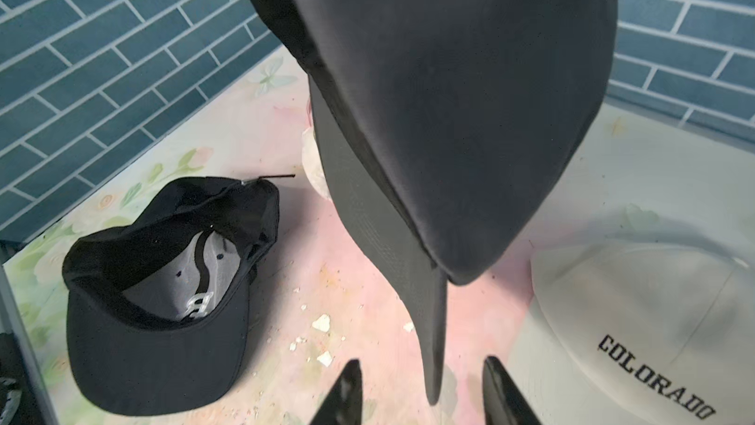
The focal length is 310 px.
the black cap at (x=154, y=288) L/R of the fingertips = left
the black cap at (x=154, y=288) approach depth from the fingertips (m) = 0.237
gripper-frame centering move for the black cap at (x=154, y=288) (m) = left: 0.328, down: 0.191
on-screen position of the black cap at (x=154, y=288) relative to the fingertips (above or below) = above
